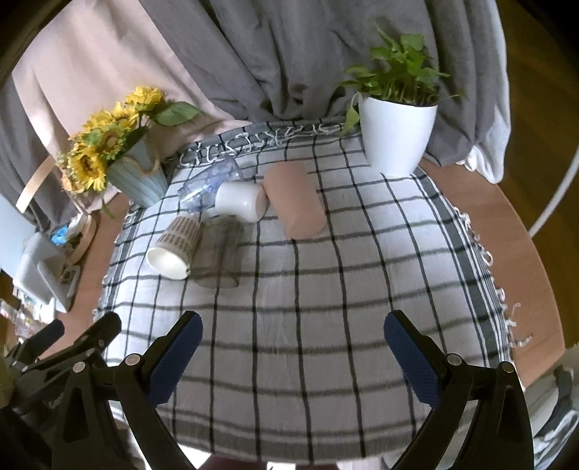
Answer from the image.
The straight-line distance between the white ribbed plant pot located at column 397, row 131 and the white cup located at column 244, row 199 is 269 mm.
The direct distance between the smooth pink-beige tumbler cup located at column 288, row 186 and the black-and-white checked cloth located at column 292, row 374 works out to 254 mm.
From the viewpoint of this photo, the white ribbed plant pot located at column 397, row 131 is 295 mm away.
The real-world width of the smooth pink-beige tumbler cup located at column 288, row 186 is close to 65 mm.
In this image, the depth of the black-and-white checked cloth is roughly 234 mm.
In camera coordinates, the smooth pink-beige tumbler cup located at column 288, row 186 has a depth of 318 mm.
